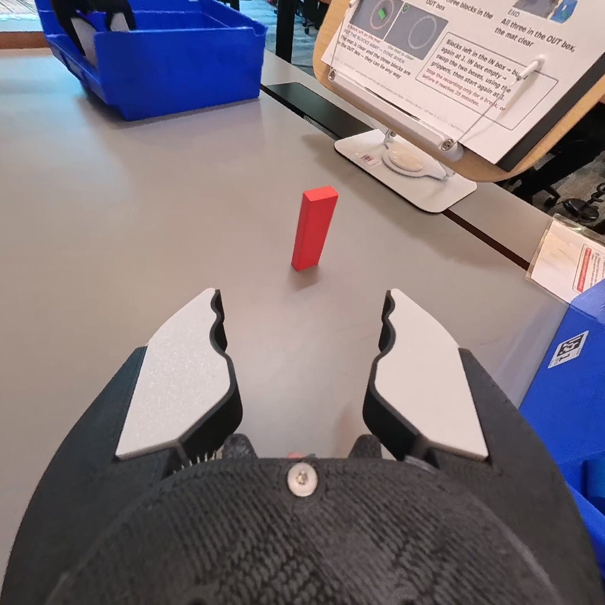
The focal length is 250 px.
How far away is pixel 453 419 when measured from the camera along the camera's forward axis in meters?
0.065

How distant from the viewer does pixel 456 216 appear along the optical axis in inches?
15.33

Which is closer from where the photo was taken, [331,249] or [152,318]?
[152,318]

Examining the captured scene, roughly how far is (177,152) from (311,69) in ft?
11.285

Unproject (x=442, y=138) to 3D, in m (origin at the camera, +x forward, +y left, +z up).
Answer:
(0.276, -0.152, 0.178)

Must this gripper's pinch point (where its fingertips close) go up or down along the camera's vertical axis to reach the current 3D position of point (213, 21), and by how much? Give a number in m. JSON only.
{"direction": "up", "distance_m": 0.554}

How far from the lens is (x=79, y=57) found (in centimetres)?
38.2

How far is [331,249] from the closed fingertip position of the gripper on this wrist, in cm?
18.0

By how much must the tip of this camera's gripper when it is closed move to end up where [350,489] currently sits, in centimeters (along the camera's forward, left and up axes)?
(-9.6, -0.9, -4.3)

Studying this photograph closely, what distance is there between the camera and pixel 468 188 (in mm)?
432

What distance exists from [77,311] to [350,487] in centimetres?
27.0

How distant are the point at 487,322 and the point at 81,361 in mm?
391

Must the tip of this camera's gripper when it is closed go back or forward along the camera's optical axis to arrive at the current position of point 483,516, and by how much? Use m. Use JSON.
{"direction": "back", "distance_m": 0.099}

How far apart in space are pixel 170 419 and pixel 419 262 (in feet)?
1.065

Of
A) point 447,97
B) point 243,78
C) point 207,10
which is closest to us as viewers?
point 447,97

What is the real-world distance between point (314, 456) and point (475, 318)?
0.753 feet

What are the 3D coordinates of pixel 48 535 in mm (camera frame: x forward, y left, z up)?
(46, 46, -42)

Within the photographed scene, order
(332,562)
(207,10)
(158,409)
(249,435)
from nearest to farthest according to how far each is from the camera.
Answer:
(332,562)
(158,409)
(249,435)
(207,10)

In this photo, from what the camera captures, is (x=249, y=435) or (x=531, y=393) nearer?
(x=249, y=435)

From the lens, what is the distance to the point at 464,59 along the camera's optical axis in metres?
0.268

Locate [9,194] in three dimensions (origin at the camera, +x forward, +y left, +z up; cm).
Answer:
(28.3, 32.6, 12.0)

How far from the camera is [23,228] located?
0.856 feet

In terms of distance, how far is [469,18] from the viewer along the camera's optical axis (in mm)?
261

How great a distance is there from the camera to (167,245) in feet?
0.907

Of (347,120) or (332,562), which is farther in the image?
(347,120)

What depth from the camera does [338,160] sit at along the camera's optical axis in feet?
1.412

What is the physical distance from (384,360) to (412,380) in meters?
0.010
